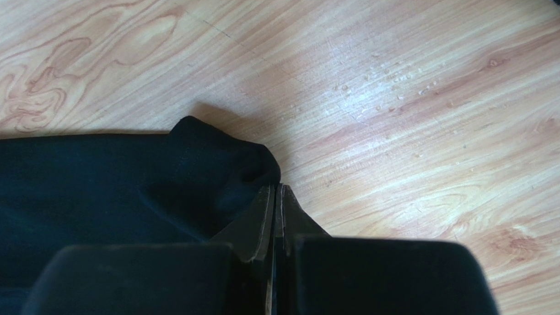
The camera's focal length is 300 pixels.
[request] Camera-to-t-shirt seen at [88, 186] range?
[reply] About 0.202 m.
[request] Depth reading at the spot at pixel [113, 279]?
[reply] About 0.031 m.
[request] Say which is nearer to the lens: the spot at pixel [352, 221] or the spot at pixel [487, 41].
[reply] The spot at pixel [487, 41].
